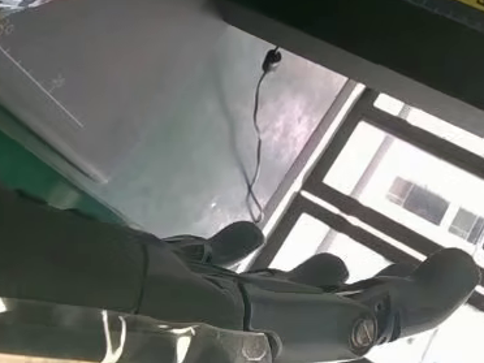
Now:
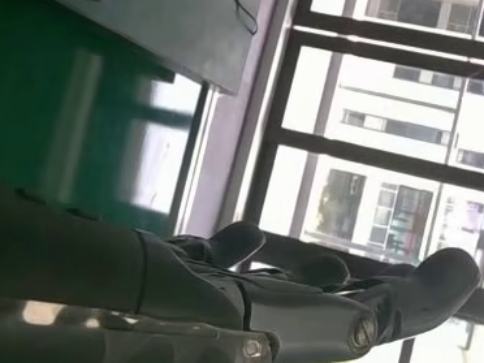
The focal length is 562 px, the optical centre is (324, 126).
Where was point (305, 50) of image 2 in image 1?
[304, 217]
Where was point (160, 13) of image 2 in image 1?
[164, 192]
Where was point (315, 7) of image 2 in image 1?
[327, 179]
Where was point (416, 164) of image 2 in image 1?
out of view
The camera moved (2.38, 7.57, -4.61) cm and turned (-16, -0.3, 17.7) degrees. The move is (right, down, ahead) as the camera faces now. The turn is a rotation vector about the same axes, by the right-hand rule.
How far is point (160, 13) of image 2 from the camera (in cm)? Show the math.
Same point in image 1: (164, 192)
Lens distortion: small
Without the rotation = (164, 192) rotated by (16, 0.3, -17.7) degrees = (171, 82)
Parallax in y = 82 - 13 = 69 px
Pixels from centre = 82 - 126 = -44 px
Depth = (focal length × move down - pixels from centre × move ahead) / parallax = (562 × 7.57 - (-44) × (-4.61)) / 69 = (4254.34 - 202.84) / 69 = 4051.5 / 69 = 58.7 cm
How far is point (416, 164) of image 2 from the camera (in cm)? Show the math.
Same point in image 1: out of view, so can't triangulate
Estimated depth ≈ 296.9 cm
